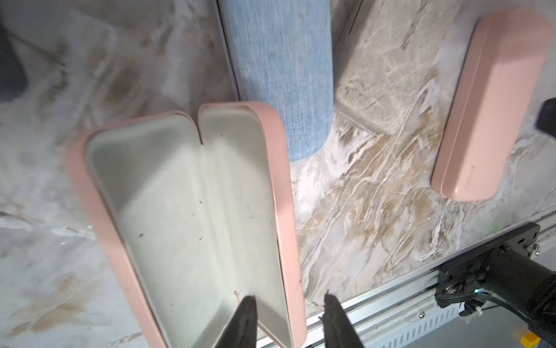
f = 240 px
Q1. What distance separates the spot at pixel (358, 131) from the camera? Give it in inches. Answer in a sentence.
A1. From the look of it, the spot at pixel (358, 131) is 7.7 inches from the camera.

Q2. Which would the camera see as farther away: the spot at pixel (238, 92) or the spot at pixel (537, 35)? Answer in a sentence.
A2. Between the spot at pixel (238, 92) and the spot at pixel (537, 35), the object deeper in the scene is the spot at pixel (537, 35).

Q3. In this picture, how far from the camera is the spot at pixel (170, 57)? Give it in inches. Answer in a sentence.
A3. The spot at pixel (170, 57) has a depth from the camera of 5.5 inches.

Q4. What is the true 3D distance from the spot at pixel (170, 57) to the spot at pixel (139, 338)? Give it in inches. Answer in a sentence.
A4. A straight line from the spot at pixel (170, 57) to the spot at pixel (139, 338) would be 7.8 inches long.

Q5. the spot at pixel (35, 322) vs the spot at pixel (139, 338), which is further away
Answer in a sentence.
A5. Of the pair the spot at pixel (35, 322) and the spot at pixel (139, 338), the one farther out is the spot at pixel (139, 338).

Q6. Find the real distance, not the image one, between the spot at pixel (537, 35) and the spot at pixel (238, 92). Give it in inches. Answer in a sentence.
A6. Going straight from the spot at pixel (537, 35) to the spot at pixel (238, 92) covers 10.1 inches.

